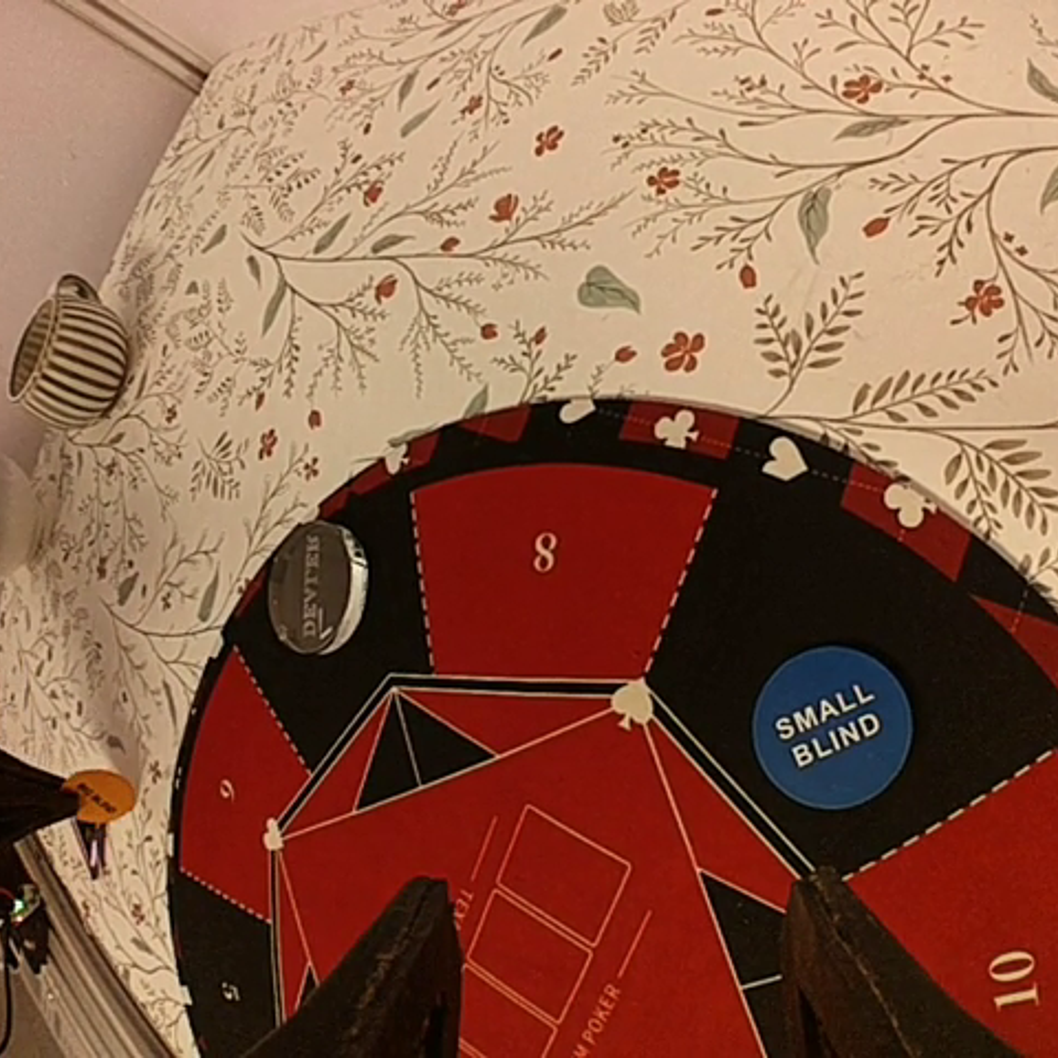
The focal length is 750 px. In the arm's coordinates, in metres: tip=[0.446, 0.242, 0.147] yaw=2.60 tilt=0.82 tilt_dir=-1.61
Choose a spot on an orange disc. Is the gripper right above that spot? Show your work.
Orange disc: at (109, 794)
Where the gripper would land: (821, 798)
Offset right in the picture ≈ -0.412 m
Offset up in the picture ≈ -0.033 m
Picture right, in the arm's axes = (cos(yaw), sin(yaw)) = (cos(2.60), sin(2.60)) = (-0.857, 0.516)
Picture up, in the arm's axes = (-sin(yaw), cos(yaw)) = (-0.516, -0.857)
Move = offset right · picture right + offset up · picture up = -0.412 · (-0.857, 0.516) + (-0.033) · (-0.516, -0.857) = (0.370, -0.184) m
Goal = tip + move = (0.446, 0.242) + (0.370, -0.184) = (0.816, 0.058) m
Length of the move = √(0.370² + (-0.184)²) = 0.413 m
Lined up (within 0.02 m)? 0.413 ≥ 0.02, so no
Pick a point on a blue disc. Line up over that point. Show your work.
Blue disc: at (834, 726)
Where the gripper would land: (821, 798)
Offset right in the picture ≈ 0.005 m
Offset up in the picture ≈ 0.021 m
Picture right, in the arm's axes = (cos(yaw), sin(yaw)) = (cos(2.60), sin(2.60)) = (-0.857, 0.516)
Picture up, in the arm's axes = (-sin(yaw), cos(yaw)) = (-0.516, -0.857)
Move = offset right · picture right + offset up · picture up = 0.005 · (-0.857, 0.516) + 0.021 · (-0.516, -0.857) = (-0.015, -0.015) m
Goal = tip + move = (0.446, 0.242) + (-0.015, -0.015) = (0.431, 0.227) m
Length of the move = √((-0.015)² + (-0.015)²) = 0.021 m
Lined up to begin with (within 0.02 m)? 0.021 ≥ 0.02, so no
